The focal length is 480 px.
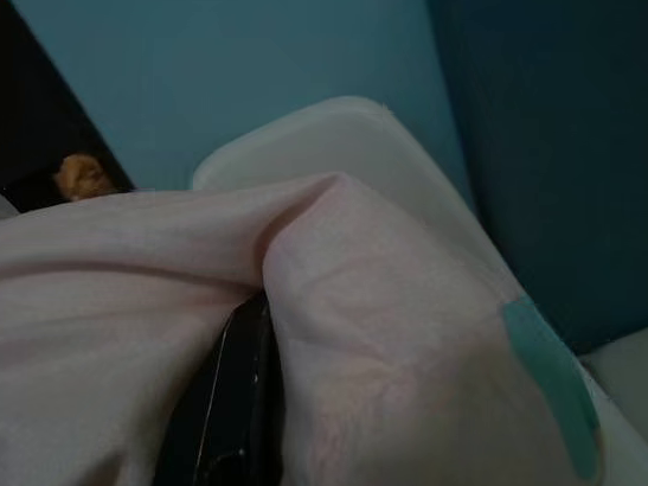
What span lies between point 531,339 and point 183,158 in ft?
2.114

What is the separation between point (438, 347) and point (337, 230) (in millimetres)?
30

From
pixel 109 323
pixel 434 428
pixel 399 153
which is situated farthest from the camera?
pixel 399 153

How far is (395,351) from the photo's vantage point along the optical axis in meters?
0.066

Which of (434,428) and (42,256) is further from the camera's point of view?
(42,256)

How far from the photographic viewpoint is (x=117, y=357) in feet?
0.266

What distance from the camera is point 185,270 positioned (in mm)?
98

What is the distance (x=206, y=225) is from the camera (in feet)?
0.321

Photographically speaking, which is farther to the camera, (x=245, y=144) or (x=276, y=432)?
(x=245, y=144)

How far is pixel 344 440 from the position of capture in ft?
0.203

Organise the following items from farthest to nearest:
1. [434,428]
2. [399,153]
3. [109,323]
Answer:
[399,153], [109,323], [434,428]

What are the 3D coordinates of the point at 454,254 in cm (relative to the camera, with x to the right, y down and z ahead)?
(2.1, 0.2, 7.9)

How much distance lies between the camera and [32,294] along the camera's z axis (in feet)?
0.310

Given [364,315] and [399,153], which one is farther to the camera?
[399,153]

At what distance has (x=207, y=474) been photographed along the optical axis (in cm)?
6.2

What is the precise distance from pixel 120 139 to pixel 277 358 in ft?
2.118

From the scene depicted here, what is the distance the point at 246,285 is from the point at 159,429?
0.035 meters

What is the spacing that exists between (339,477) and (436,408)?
15mm

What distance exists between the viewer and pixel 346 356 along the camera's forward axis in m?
0.068

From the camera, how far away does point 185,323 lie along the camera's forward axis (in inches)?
3.56

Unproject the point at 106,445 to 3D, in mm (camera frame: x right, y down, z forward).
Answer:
(-32, 29, 68)

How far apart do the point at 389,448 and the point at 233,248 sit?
0.052 metres

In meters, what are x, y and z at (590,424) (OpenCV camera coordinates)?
(0.036, 0.025, 0.067)
